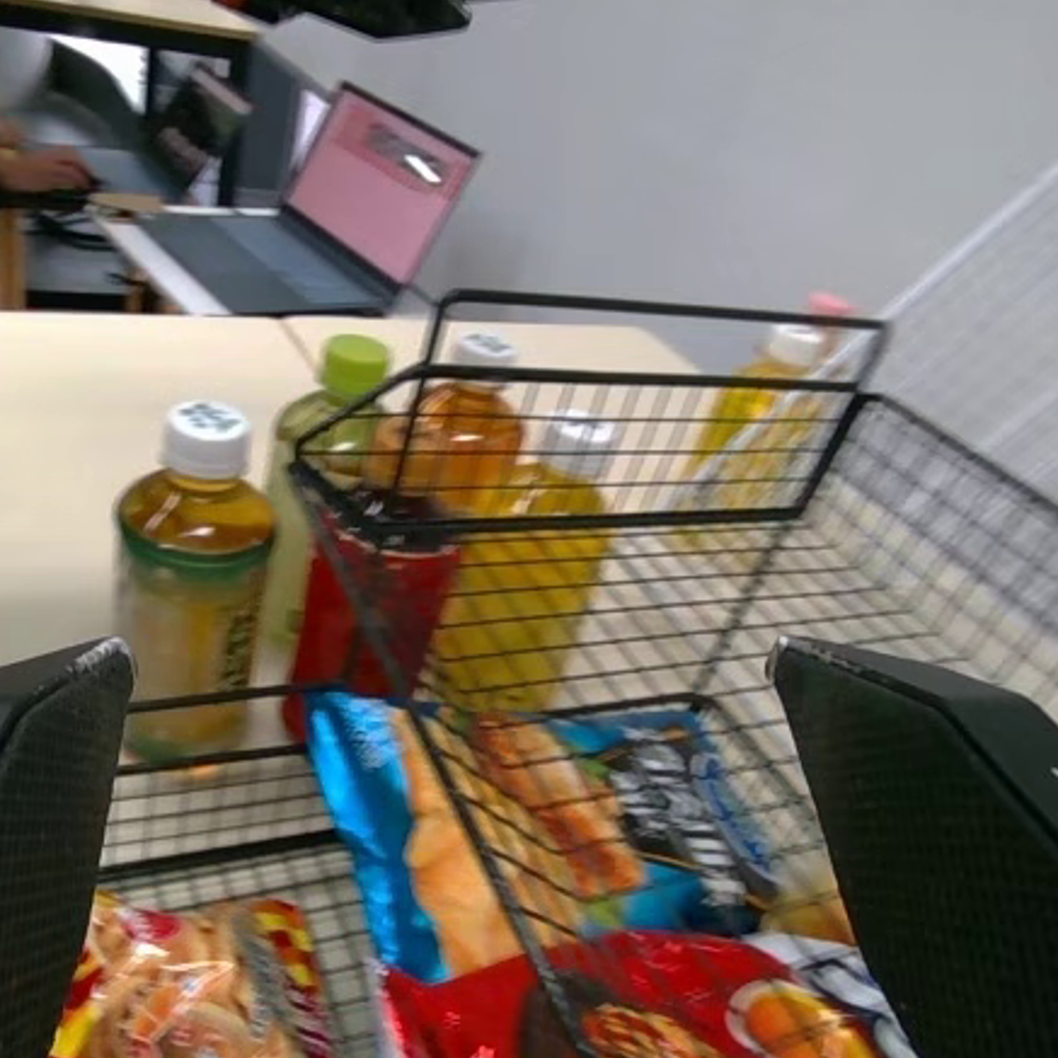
Tell me the x, y and z of the laptop as seen from the camera, in cm, with x right, y down, z forward. -> (-1.7, -53.7, 126.1)
